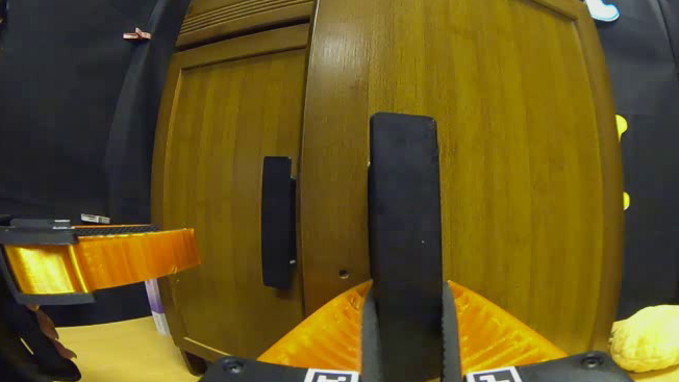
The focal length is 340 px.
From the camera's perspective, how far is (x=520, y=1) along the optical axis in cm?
19.6

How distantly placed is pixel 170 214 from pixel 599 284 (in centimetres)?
50.1

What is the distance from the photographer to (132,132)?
3.283ft

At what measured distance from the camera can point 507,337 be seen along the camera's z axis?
0.09 m

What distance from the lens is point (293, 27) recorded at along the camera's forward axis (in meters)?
0.36

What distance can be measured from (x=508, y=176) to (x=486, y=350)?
14.3 cm

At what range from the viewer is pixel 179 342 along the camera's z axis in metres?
0.46

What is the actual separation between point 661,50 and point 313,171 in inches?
48.44

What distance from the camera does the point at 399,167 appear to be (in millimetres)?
132

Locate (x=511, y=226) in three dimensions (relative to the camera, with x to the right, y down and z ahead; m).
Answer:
(0.109, 0.030, 0.195)

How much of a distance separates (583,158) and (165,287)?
0.55 m

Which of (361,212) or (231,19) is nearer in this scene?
(361,212)

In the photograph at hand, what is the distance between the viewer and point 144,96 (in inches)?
40.59

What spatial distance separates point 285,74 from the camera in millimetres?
359

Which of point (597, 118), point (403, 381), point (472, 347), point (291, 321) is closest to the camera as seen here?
point (472, 347)

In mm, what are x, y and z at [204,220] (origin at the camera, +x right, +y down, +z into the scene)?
(-170, 47, 398)

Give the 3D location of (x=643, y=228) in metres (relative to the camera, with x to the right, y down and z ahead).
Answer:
(0.850, 0.181, 0.672)

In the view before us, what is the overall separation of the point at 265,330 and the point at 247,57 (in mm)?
382

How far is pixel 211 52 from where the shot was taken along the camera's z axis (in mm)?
407

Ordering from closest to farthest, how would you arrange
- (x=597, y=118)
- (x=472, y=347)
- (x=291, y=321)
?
(x=472, y=347) < (x=597, y=118) < (x=291, y=321)

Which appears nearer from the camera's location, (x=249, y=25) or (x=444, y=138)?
(x=444, y=138)

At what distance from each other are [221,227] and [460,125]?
0.31 metres
